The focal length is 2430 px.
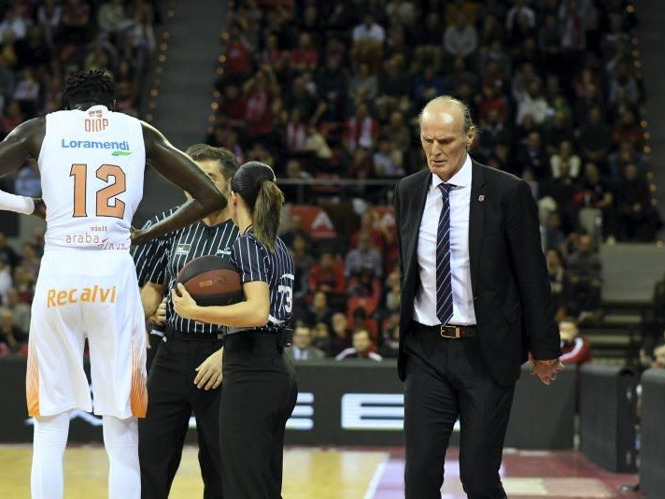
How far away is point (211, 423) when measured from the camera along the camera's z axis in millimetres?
11075

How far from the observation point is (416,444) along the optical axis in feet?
33.9

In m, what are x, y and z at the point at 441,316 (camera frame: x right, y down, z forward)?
(0.46, 0.28, 10.32)

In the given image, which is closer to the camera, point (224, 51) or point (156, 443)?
point (156, 443)

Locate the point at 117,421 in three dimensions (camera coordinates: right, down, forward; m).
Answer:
(-0.90, 0.72, 10.11)

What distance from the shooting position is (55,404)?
9.91 m

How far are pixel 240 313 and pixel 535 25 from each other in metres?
30.2

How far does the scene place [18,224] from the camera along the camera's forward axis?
34.8 meters

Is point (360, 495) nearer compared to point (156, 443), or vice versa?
point (156, 443)

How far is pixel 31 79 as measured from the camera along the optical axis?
39.0 m

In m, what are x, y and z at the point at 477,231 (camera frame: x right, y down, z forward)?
(0.62, -0.08, 10.34)

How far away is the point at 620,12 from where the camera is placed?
40.5 m

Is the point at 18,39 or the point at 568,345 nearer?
the point at 568,345

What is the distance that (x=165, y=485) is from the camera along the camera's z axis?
11.1 m

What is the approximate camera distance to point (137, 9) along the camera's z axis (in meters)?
41.0

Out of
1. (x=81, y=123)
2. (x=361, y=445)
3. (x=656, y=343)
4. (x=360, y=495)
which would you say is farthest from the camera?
(x=656, y=343)

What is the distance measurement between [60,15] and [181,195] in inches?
223

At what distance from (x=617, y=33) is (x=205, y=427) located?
29.1m

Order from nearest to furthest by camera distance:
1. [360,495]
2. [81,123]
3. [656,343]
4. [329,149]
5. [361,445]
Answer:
[81,123] < [360,495] < [361,445] < [656,343] < [329,149]

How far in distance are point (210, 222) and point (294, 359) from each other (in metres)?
13.6

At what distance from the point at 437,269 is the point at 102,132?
5.15 feet

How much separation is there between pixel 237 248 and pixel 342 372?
14.5 metres

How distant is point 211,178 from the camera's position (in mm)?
10942
